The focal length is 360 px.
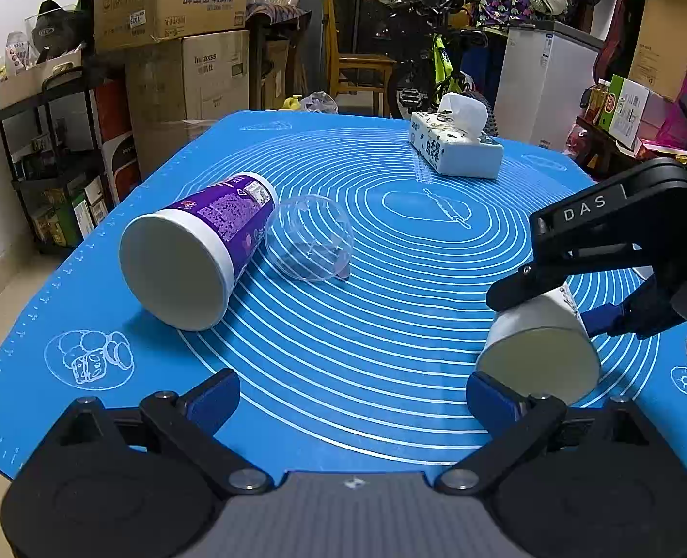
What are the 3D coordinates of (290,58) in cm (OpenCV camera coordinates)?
(-27.4, -111.5, 157.9)

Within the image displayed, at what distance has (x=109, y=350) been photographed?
7.79 inches

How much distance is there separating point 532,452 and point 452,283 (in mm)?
210

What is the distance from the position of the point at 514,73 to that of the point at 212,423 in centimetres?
193.7

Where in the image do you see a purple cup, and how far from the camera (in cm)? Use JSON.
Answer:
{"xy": [200, 247], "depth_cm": 18.0}

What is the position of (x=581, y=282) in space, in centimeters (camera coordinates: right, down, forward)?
(21.9, 0.2, 28.1)

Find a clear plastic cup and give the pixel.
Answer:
[311,245]

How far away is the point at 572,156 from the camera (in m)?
1.133

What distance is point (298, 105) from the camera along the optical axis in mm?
1638

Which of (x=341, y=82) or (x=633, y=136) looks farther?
(x=341, y=82)

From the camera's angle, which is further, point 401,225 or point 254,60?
point 254,60

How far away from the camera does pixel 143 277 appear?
200mm

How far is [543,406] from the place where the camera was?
0.270ft

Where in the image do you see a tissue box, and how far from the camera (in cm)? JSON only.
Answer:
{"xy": [457, 146], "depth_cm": 40.1}

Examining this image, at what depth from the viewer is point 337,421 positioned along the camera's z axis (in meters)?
0.179

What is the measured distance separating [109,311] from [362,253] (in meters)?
0.203

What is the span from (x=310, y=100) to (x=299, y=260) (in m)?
1.750

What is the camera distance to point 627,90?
28.89 inches

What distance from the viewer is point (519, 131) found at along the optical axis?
144.0cm

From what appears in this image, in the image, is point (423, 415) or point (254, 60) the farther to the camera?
point (254, 60)
